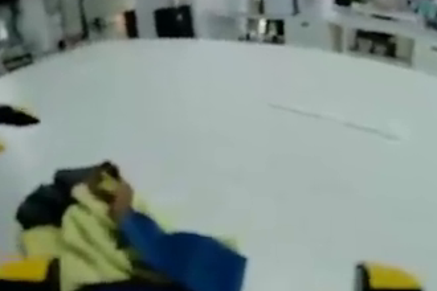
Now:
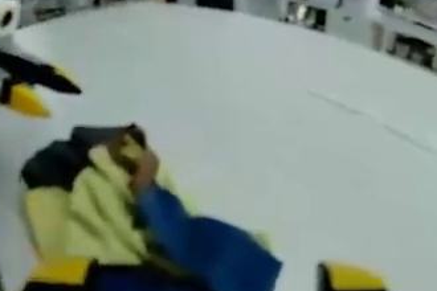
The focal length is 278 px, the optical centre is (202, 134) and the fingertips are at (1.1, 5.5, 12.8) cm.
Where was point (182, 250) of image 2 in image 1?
[161, 262]
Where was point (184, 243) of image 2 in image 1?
[162, 255]
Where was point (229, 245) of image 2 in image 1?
[200, 251]
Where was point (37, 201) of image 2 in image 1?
[34, 240]
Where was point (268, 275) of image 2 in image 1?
[236, 271]
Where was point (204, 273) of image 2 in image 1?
[182, 277]
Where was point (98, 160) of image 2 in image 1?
[80, 196]
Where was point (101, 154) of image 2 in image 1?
[82, 190]
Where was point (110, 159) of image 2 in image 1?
[90, 194]
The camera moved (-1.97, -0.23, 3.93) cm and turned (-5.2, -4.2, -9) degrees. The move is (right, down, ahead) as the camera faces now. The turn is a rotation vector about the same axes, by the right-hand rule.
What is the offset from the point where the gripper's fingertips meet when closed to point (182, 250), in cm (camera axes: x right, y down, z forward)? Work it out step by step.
Same point in image 1: (161, 262)
Lens distortion: too large to triangulate
Depth: about 19.1 cm
Right of the camera: about -1.5 cm
Down from the camera: about 8.5 cm
From the fingertips = (right, down, depth) - fingertips = (-1.5, 8.5, 19.1) - (1.1, 5.5, 12.8) = (-2.6, 3.0, 6.3) cm
Would the fingertips close on that exact spot? no
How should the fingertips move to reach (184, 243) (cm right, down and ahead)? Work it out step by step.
Same point in image 1: (162, 255)
Lens distortion: too large to triangulate
Depth: about 19.8 cm
Right of the camera: about -1.3 cm
Down from the camera: about 8.2 cm
From the fingertips = (right, down, depth) - fingertips = (-1.3, 8.2, 19.8) - (1.1, 5.5, 12.8) = (-2.4, 2.7, 7.0) cm
Would the fingertips close on that exact spot? no
